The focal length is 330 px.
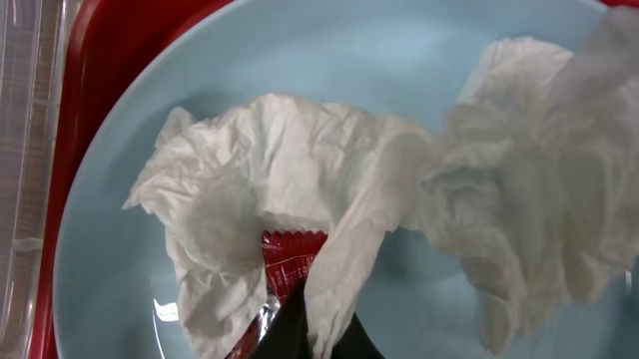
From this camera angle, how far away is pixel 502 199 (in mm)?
94

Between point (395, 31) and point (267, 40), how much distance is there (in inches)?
1.35

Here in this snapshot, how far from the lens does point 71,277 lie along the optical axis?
0.09m

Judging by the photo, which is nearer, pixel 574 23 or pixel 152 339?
pixel 574 23

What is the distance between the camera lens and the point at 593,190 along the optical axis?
8.9 cm

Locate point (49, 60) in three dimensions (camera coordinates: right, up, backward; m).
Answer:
(-0.077, 0.034, -0.091)

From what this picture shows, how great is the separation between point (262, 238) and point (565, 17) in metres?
0.10

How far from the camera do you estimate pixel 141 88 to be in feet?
0.28

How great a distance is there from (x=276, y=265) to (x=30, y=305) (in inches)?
3.05

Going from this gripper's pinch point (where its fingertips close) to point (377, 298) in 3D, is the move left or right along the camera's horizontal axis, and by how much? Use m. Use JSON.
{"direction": "right", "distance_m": 0.019}

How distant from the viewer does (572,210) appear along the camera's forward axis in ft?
0.30

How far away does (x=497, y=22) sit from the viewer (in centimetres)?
8.0

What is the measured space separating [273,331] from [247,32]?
0.238ft

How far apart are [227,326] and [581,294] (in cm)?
11.1

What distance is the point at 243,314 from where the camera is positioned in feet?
0.34

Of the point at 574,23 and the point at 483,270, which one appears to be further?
the point at 483,270

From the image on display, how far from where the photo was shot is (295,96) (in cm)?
9.3

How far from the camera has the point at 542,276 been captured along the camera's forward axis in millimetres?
97

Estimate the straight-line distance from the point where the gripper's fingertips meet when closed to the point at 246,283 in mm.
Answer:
23

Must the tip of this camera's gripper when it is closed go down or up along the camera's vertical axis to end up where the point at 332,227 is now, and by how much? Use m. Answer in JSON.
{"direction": "up", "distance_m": 0.020}

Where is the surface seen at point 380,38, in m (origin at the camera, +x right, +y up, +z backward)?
(0.016, 0.038, -0.086)

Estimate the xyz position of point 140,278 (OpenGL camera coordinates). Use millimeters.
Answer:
(-58, -32, -104)

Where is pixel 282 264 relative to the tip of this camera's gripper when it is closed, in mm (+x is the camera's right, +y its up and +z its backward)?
(-11, 8, -3)

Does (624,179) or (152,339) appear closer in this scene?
(624,179)
